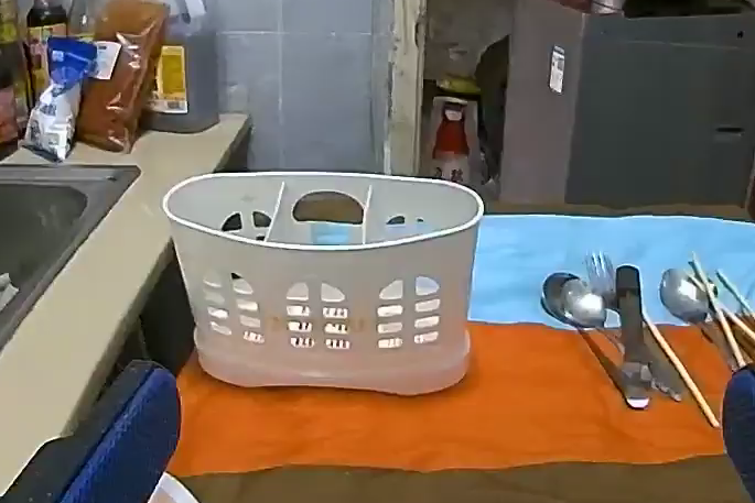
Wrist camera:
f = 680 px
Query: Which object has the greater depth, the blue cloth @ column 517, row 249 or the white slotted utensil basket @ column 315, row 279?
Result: The blue cloth is further.
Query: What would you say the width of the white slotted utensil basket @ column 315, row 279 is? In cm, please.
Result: Best guess: 17.8 centimeters.
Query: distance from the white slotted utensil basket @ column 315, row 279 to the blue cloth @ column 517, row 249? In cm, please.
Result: ~25.7 centimeters
